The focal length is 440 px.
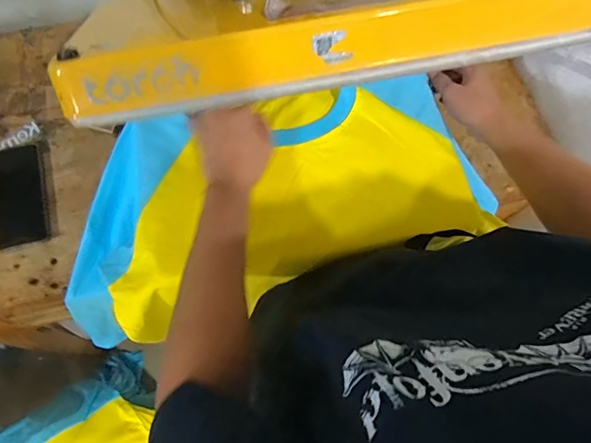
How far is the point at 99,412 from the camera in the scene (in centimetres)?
78.8

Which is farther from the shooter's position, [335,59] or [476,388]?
[335,59]

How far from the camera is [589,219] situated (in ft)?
1.452

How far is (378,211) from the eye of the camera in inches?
20.78

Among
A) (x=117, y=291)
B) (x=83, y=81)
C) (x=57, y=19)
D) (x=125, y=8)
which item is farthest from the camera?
(x=57, y=19)

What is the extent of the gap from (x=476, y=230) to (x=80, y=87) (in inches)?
17.74

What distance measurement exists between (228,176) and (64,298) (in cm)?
32.8

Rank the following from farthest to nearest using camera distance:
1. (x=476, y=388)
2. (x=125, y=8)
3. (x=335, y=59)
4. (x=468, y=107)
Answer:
(x=125, y=8) > (x=468, y=107) > (x=335, y=59) > (x=476, y=388)

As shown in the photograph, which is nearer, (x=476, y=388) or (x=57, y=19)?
(x=476, y=388)

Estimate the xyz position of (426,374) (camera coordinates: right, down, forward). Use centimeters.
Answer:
(5.9, 6.9, 20.6)

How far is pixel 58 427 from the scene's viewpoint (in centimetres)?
75.5

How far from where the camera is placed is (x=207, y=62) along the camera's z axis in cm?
26.6

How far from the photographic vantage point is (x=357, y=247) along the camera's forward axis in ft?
1.709

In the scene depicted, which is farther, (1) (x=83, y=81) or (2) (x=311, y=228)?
(2) (x=311, y=228)

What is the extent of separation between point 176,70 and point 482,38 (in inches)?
7.85

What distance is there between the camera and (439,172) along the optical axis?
54.3cm

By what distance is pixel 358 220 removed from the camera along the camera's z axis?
0.523 m

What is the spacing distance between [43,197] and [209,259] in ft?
1.298

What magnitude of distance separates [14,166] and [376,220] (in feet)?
1.769

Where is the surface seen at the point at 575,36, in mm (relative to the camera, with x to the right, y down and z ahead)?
(185, -123, 311)

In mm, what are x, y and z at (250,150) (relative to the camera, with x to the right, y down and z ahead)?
(-50, -79, 486)

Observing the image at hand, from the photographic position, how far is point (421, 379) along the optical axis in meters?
0.205

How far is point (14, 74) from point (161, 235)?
1.484ft
